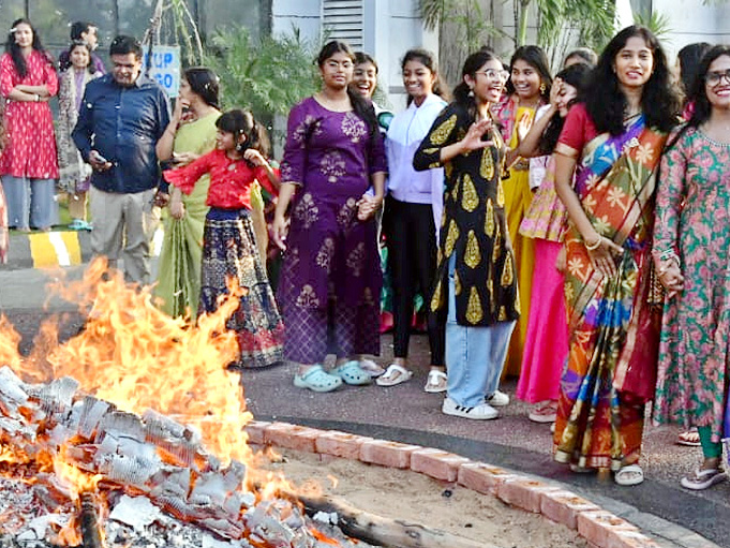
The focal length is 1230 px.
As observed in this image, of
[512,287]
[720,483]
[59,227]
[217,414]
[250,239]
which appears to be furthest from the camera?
[59,227]

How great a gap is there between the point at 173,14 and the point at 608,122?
10.00 meters

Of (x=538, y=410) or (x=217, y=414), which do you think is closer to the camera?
(x=217, y=414)

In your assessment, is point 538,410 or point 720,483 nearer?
point 720,483

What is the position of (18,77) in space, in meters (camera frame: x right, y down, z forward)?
(-3.55, -2.01, 12.66)

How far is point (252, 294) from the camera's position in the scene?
8.55 metres

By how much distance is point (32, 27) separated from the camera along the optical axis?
13175mm

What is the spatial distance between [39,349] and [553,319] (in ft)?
11.9

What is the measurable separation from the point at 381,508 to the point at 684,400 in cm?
166

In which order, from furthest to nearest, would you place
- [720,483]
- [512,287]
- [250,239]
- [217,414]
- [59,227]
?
[59,227]
[250,239]
[512,287]
[720,483]
[217,414]

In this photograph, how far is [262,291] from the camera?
8617 millimetres

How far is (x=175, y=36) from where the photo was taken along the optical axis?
49.9ft

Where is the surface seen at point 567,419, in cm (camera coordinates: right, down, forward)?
(103, 74, 626)

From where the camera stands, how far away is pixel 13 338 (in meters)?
6.24

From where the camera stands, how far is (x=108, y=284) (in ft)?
23.2

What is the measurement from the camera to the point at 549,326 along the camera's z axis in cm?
727

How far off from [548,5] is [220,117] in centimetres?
819

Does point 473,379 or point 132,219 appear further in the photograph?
point 132,219

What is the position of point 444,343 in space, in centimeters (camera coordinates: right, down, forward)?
(51, 45, 796)

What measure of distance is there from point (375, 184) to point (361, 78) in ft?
2.66

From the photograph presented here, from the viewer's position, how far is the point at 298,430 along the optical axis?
658 cm

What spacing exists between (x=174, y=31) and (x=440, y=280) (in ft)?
28.8

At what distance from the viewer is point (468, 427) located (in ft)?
23.3
